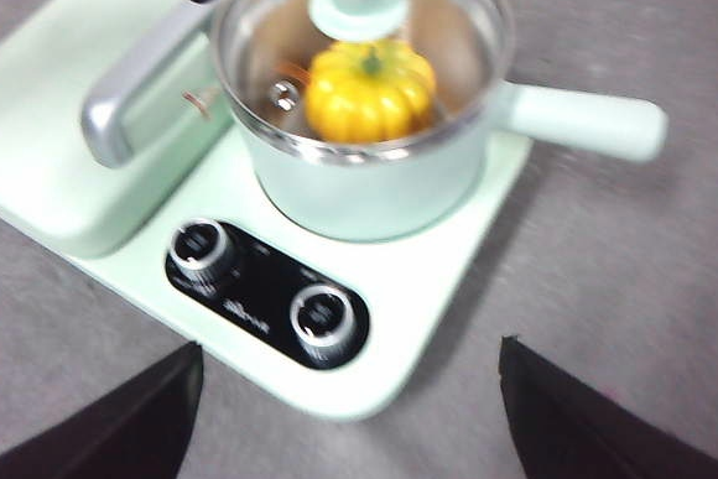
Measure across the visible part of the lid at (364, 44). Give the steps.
Real span: about 15.4 cm
Endpoints: (213, 41), (510, 48)
Span in pixels = sqrt((510 - 213)^2 + (48 - 41)^2) = 297 px
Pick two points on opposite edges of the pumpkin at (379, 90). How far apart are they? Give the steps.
Real span: about 7.8 cm
Endpoints: (306, 94), (434, 88)
Span in pixels = sqrt((434 - 306)^2 + (94 - 88)^2) = 128 px
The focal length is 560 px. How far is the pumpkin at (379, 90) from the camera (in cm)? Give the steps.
Depth = focal length * real span / span in pixels = 560 * 7.8 / 128 = 34.1 cm
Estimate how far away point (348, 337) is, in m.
0.296
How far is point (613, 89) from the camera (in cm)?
44.8
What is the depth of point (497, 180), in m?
0.350
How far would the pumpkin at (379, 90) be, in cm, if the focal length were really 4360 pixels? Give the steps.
Depth = focal length * real span / span in pixels = 4360 * 7.8 / 128 = 265.7 cm
